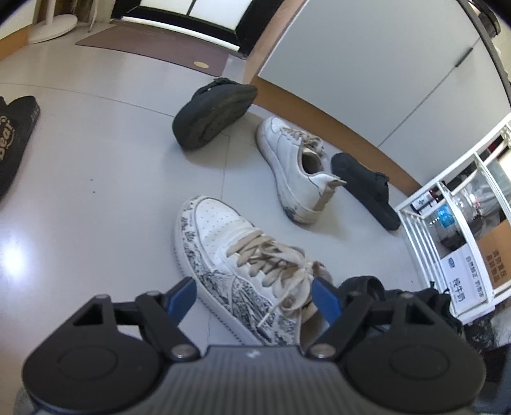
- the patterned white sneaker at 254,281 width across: 113 mm.
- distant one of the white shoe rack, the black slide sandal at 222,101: The white shoe rack.
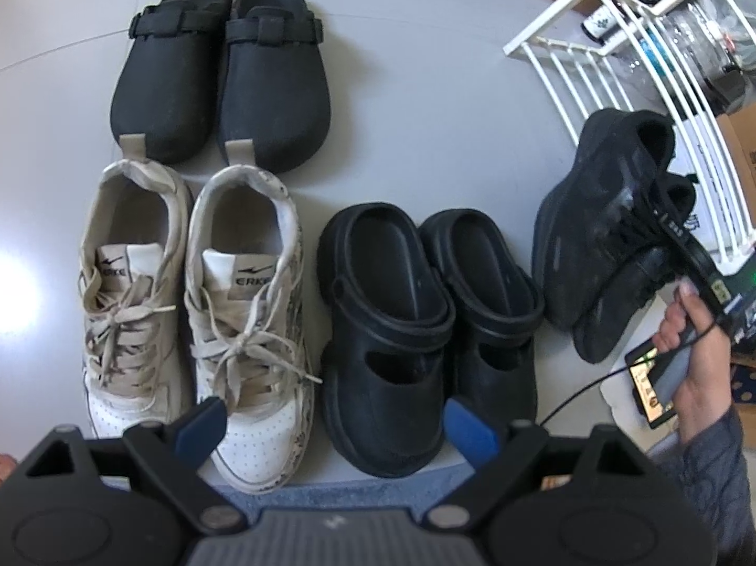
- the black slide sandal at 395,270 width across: 103 mm.
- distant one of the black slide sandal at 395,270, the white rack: The white rack.
